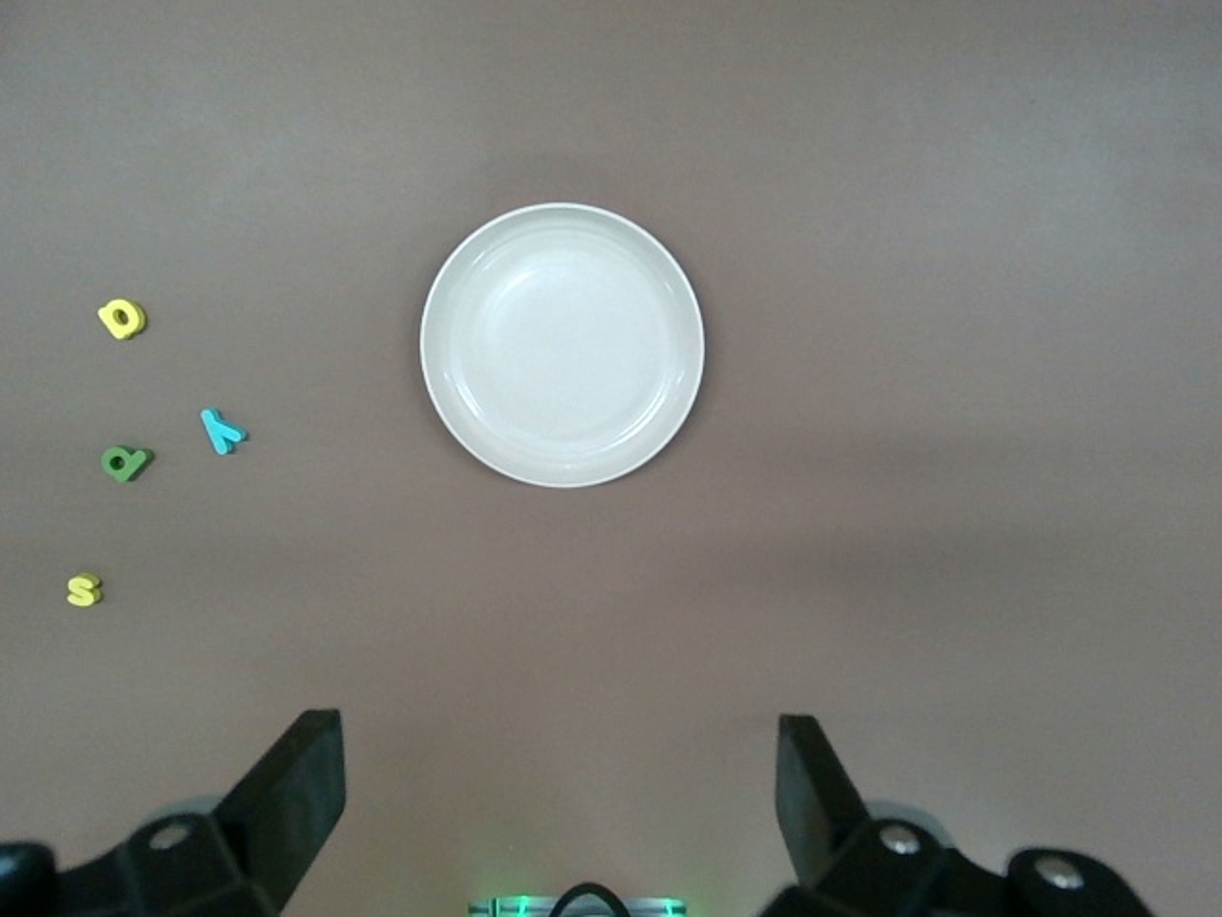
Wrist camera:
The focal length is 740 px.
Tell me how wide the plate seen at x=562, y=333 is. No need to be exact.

The plate seen at x=562, y=333: about 0.20 metres.

